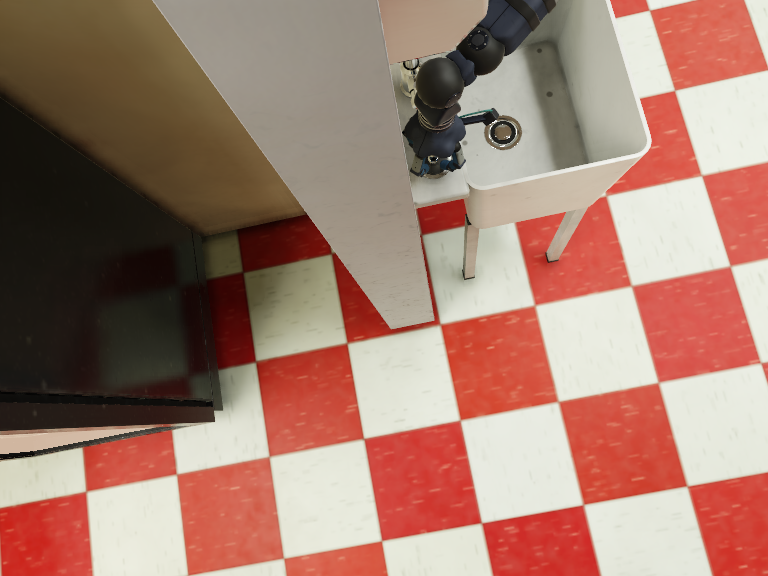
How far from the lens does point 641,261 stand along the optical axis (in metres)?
1.961

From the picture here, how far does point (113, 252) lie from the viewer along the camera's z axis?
4.834 feet

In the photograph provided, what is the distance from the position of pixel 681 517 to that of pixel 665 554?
0.377 feet

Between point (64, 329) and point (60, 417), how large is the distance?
0.174 metres

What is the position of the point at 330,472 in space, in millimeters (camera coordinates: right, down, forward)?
(-166, 573, 1936)

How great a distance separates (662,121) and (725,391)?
88.0 cm

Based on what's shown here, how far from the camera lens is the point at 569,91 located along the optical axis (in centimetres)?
151.0

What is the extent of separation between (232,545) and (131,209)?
106.1cm

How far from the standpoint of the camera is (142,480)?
199.3 centimetres

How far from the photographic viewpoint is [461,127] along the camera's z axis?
1.029 metres

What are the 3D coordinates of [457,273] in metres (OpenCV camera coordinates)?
(0.238, -0.047, 2.016)

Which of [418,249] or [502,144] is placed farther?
[502,144]

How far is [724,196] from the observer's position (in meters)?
1.974

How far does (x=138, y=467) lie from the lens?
2002mm

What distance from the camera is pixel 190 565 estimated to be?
1926 mm

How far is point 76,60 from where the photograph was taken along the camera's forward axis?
112.4 cm

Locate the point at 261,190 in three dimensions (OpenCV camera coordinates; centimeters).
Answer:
(-36.2, -28.8, 184.4)

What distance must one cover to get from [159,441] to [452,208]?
1.216 m

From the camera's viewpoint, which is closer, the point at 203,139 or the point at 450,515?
the point at 203,139

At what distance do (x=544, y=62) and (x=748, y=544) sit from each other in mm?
1457

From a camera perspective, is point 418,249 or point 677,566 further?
point 677,566

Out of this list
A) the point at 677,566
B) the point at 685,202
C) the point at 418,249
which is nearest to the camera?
the point at 418,249

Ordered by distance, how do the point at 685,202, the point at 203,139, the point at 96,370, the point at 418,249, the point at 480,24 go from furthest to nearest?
the point at 685,202, the point at 203,139, the point at 96,370, the point at 418,249, the point at 480,24
